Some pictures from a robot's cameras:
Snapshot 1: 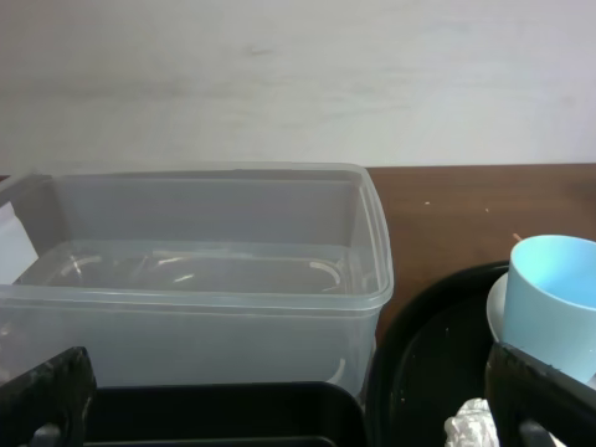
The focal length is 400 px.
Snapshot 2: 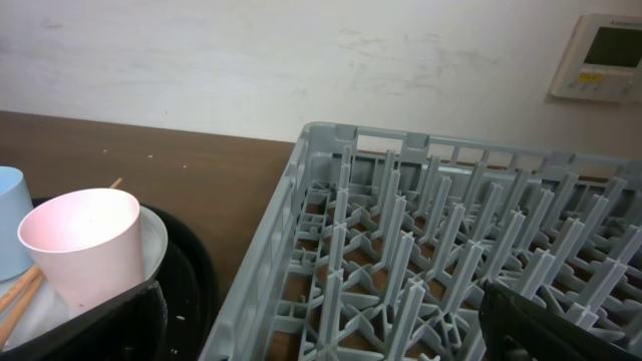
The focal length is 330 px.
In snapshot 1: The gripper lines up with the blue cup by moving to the right.
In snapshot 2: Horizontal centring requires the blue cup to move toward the right.
